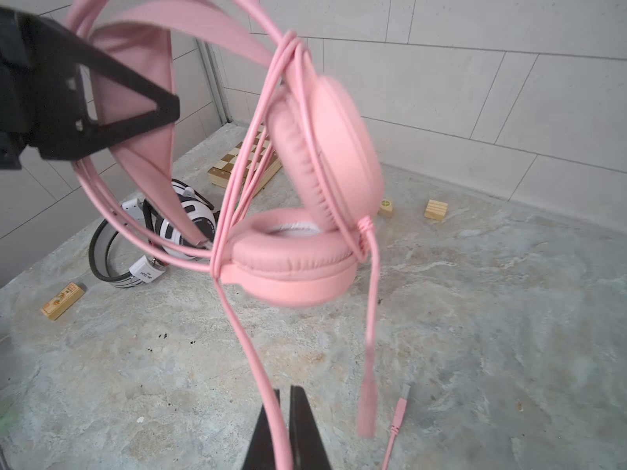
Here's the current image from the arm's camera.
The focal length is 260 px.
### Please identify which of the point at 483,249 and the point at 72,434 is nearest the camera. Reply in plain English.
When the point at 483,249 and the point at 72,434 are compared by distance to the camera, the closer is the point at 72,434.

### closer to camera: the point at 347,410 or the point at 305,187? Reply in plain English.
In the depth comparison of the point at 347,410 and the point at 305,187, the closer one is the point at 305,187.

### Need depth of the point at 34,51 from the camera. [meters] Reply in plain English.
From the viewpoint of this photo, the point at 34,51 is 0.124 metres away.

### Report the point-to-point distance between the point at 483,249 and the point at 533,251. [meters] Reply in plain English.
The straight-line distance between the point at 483,249 and the point at 533,251 is 0.067 metres.

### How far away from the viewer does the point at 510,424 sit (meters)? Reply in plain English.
Looking through the camera, the point at 510,424 is about 0.296 metres away.

